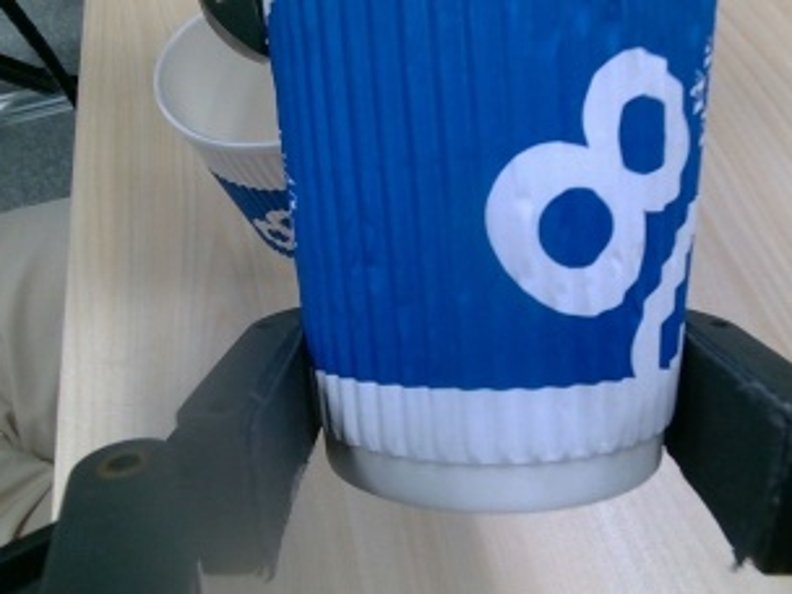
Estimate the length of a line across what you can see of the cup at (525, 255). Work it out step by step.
True span ≈ 5.2 cm
Endpoints: (295, 255), (689, 255)
Apparent span = 689 − 295 = 394 px
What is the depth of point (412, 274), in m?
0.07
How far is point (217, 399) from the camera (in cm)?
7.0
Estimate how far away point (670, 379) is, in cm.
7.9
